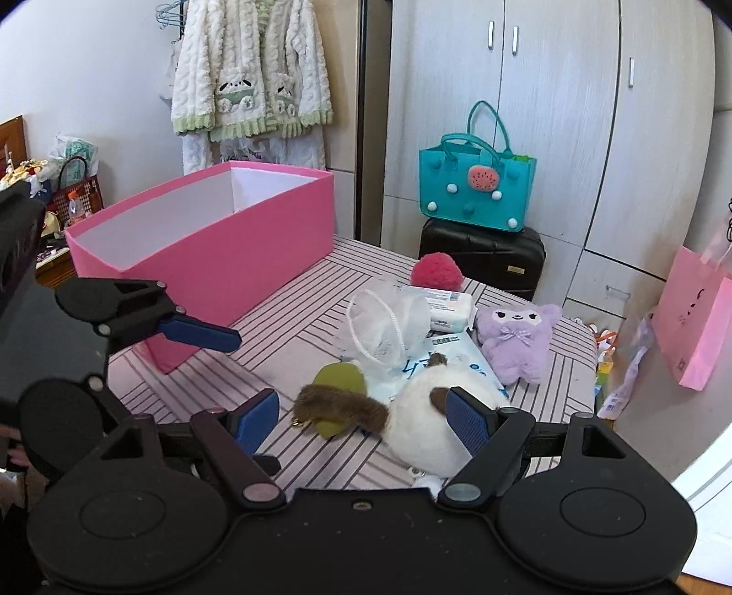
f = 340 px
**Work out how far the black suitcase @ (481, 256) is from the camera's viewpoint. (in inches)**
33.7 in, roughly.

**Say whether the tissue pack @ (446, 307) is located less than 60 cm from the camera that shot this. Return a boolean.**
True

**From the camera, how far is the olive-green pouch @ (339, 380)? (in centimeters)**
The camera is 23.2 cm from the olive-green pouch @ (339, 380).

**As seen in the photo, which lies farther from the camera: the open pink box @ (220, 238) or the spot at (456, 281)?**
The spot at (456, 281) is further.

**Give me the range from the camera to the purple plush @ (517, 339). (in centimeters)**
27.2 cm, roughly.

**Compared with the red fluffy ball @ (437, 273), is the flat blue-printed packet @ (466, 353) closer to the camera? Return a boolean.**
True

